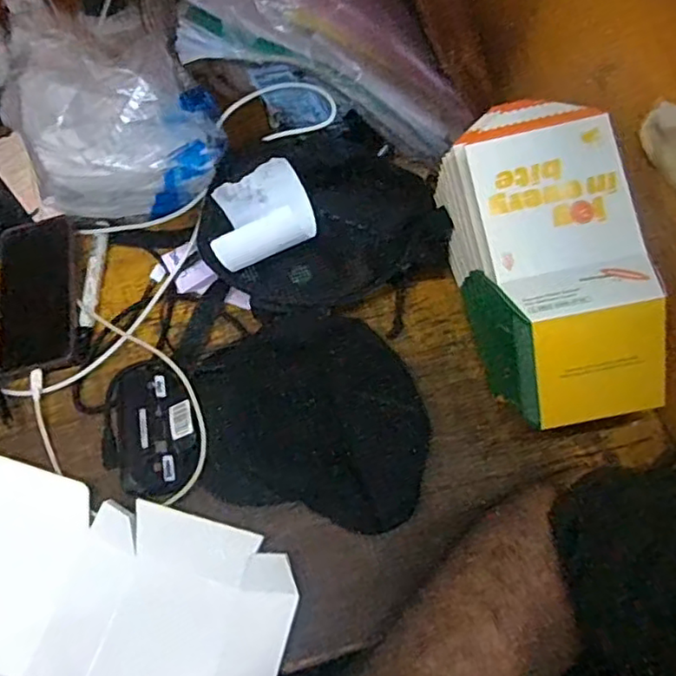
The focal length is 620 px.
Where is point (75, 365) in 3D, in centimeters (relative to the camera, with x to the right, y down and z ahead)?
(-24.7, 2.4, 58.9)

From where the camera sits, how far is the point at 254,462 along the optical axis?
53.9 cm

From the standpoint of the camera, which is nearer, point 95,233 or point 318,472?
point 318,472

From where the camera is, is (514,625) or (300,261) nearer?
(514,625)

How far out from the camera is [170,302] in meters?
0.614

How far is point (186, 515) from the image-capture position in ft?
1.673

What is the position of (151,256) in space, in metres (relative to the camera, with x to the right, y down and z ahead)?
(-0.194, -0.086, 0.642)

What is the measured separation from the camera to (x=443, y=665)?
32.5 centimetres

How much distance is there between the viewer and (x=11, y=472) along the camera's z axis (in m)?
0.531

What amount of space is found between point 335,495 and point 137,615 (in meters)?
0.177

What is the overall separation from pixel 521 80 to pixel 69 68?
0.411 meters

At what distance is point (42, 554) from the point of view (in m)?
0.522

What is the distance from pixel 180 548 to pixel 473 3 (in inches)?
22.72

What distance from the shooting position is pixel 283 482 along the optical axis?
533 mm

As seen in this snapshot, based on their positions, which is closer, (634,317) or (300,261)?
(634,317)

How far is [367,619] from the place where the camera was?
487 mm

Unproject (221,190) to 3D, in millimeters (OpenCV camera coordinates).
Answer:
(-108, -139, 569)

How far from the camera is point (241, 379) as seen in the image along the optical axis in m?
0.566

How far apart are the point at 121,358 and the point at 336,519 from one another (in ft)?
0.832

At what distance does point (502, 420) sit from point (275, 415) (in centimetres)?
19.9

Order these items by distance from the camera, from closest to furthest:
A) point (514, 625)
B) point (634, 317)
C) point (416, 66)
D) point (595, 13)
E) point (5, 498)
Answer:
point (514, 625), point (634, 317), point (595, 13), point (5, 498), point (416, 66)

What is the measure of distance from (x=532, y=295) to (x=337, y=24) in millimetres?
333

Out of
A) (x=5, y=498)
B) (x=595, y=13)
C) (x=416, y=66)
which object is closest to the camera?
(x=595, y=13)
